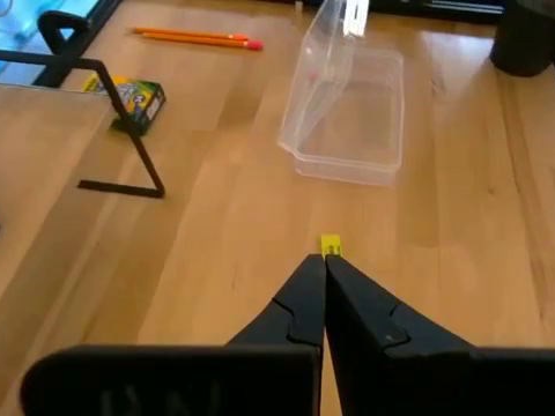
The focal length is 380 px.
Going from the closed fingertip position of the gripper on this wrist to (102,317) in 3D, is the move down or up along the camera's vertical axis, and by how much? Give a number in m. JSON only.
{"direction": "down", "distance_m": 0.084}

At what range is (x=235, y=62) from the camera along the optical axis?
1.852 ft

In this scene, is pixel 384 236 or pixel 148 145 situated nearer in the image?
pixel 384 236

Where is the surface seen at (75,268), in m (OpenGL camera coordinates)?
(-0.206, -0.062, -0.386)

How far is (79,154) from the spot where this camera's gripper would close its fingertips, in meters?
0.239

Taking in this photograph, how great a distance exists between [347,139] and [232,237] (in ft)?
0.645

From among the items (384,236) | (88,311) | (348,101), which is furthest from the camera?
(348,101)

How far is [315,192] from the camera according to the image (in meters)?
0.434

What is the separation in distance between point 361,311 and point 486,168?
45.6cm

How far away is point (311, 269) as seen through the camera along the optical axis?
9.4 cm

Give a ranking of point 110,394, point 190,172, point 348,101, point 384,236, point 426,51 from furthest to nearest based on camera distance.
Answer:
point 426,51 → point 348,101 → point 190,172 → point 384,236 → point 110,394

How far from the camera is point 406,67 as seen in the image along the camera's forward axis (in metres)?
0.554

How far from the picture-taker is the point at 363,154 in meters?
0.465

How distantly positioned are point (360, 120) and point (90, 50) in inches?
16.79

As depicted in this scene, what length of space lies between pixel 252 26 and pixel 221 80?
0.456ft

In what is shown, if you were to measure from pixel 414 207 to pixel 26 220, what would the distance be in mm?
365

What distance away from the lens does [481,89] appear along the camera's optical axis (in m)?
0.528

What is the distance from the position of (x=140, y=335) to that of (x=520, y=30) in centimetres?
59.1

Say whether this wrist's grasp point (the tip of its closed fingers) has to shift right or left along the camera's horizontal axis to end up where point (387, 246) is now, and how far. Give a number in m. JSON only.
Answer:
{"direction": "right", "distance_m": 0.104}

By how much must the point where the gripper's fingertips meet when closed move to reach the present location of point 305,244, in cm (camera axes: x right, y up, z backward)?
(1.7, -1.9, -28.9)

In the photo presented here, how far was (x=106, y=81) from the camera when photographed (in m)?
0.292

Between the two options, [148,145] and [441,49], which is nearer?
[148,145]

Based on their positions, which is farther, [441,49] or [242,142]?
[441,49]

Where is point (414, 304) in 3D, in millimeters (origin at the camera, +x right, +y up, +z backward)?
(134, -94, -360)

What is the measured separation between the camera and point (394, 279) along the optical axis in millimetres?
375

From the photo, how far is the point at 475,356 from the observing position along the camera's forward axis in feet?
0.114

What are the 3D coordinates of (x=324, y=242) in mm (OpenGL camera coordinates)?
(50, -36, -397)
